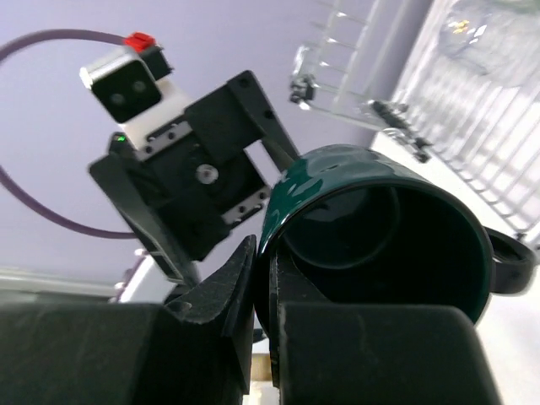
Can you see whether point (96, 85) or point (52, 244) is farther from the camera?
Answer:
point (52, 244)
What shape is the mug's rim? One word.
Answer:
Round
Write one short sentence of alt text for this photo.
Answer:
A dark green mug is held close to the camera, with a black robotic gripper and a white wire rack behind it.
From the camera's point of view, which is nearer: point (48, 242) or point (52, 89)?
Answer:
point (52, 89)
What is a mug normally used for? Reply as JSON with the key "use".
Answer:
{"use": "drinking beverages"}
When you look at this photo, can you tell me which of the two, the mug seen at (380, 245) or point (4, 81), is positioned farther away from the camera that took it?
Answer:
point (4, 81)
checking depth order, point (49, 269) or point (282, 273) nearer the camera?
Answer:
point (282, 273)
